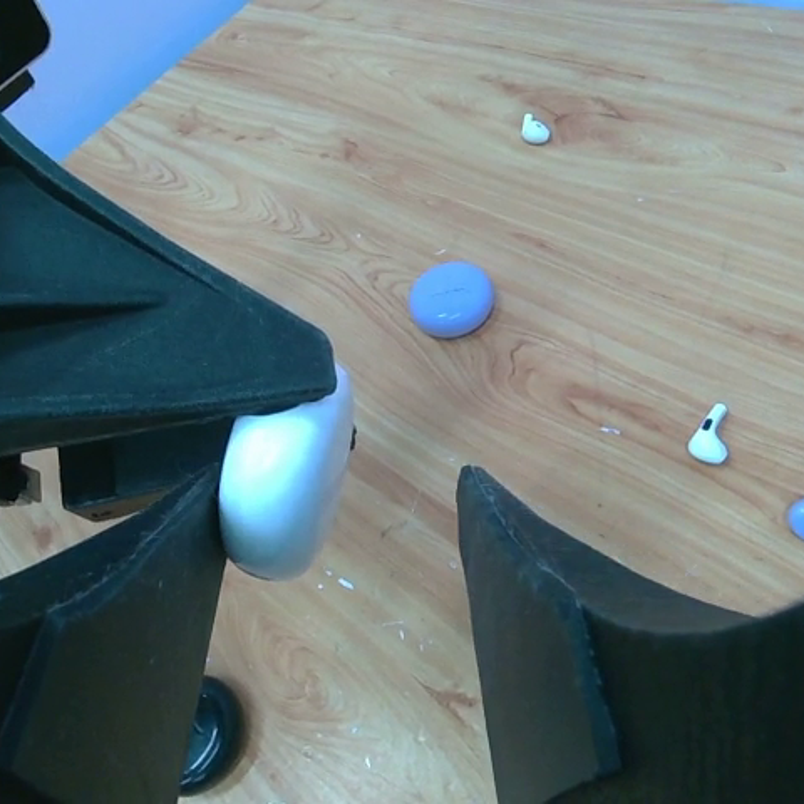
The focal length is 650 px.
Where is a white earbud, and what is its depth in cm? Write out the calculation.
Location: (706, 444)
Opposite edges: (708, 412), (708, 463)
Span in pixels = 463 - 412 = 51 px
Actual span ≈ 2.4 cm
Distance from the camera = focal length · actual span / span in pixels = 650 · 2.4 / 51 = 30.6 cm
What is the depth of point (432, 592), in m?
0.31
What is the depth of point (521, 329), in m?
0.37
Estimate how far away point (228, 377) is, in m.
0.12
